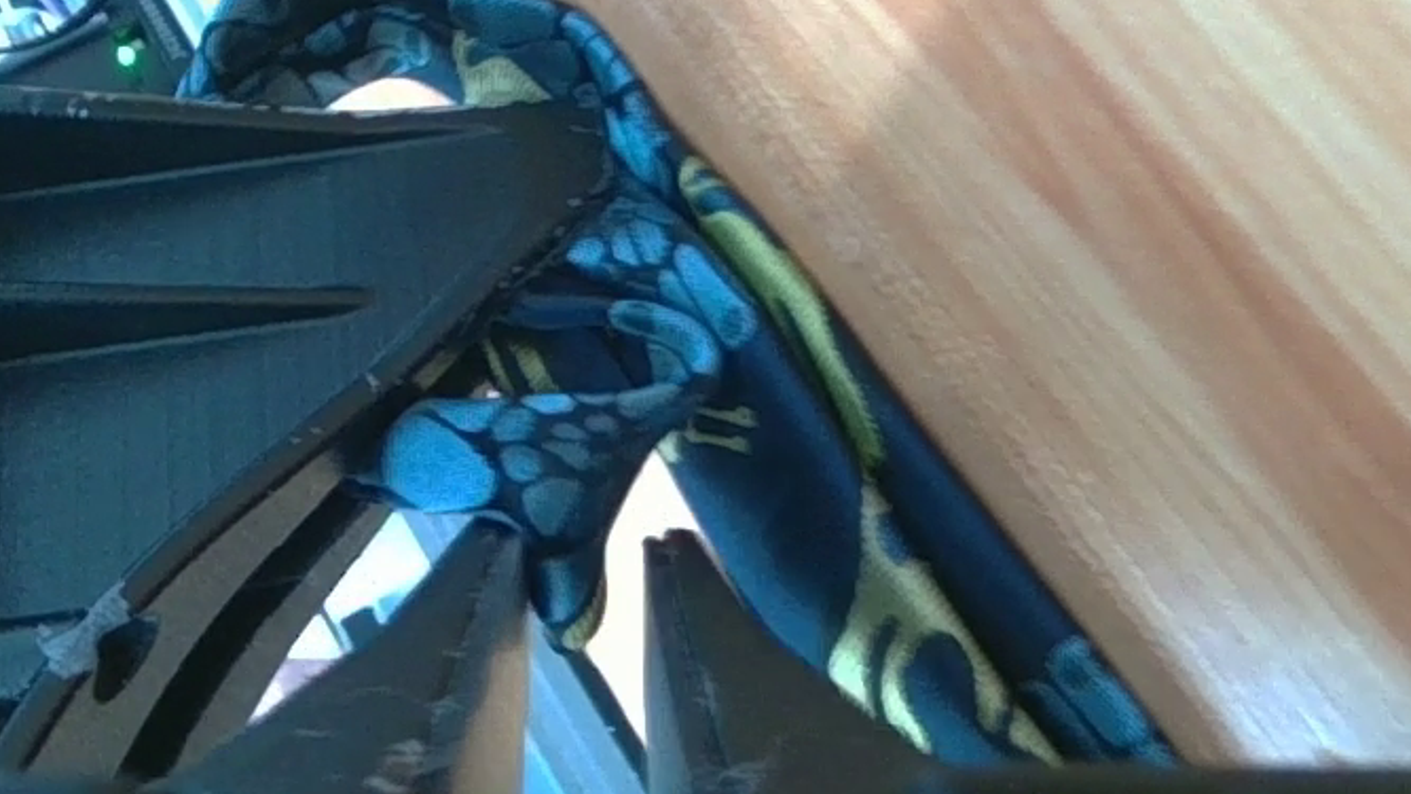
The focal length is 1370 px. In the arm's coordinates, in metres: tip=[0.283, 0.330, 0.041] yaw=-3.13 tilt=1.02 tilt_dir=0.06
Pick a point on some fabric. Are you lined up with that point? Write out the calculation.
Fabric: at (669, 344)
Where the gripper would land if lowered straight down: (707, 481)
Error right in the picture ≈ -0.009 m
Error up in the picture ≈ 0.014 m
Picture right, in the arm's axes = (cos(yaw), sin(yaw)) = (cos(-3.13), sin(-3.13)) = (-1.000, -0.012)
Picture up, in the arm's axes = (-sin(yaw), cos(yaw)) = (0.012, -1.000)
Move = error right × picture right + error up × picture up = -0.009 × (-1.000, -0.012) + 0.014 × (0.012, -1.000) = (0.009, -0.014) m
New position = tip + move = (0.283, 0.330) + (0.009, -0.014) = (0.292, 0.316) m
Length of the move = √(0.009² + (-0.014)²) = 0.017 m
Lined up (within 0.02 m)? 0.017 < 0.02, so yes
